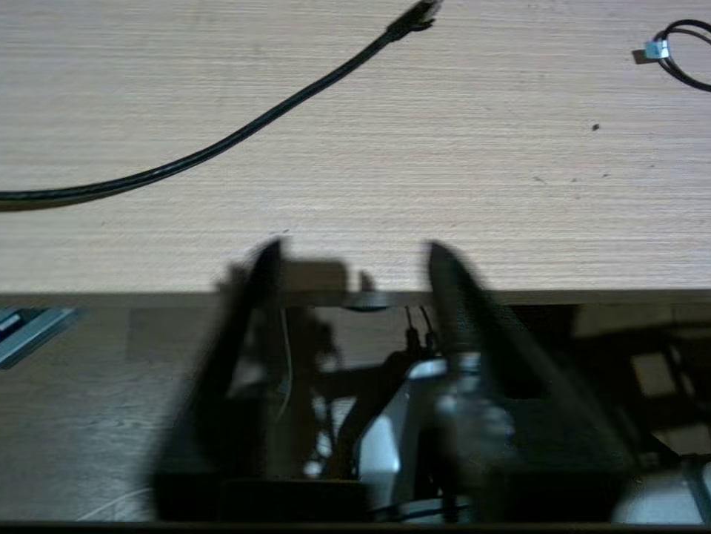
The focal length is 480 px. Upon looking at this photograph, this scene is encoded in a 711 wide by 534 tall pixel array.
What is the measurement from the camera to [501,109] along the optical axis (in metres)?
0.302

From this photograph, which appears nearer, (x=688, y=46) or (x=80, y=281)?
(x=80, y=281)

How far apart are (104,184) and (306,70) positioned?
0.137m

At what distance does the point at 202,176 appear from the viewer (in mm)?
269

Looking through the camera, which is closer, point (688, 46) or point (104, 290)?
point (104, 290)

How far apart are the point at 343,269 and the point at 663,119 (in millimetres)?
221

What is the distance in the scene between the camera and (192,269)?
253mm

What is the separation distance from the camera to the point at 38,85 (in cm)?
27.8

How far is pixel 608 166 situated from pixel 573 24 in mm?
104

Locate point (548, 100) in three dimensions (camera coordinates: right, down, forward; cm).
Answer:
(11.7, -10.2, 30.7)

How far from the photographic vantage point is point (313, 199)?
0.272 metres

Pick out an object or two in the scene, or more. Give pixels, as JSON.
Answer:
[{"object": "ethernet cable", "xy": [140, 180]}]

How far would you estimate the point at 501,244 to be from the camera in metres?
0.276

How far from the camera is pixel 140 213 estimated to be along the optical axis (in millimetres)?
260

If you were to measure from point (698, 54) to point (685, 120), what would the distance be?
5.3 centimetres

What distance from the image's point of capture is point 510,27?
1.056 ft

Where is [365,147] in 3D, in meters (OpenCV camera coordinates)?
(0.005, -0.069, 0.284)
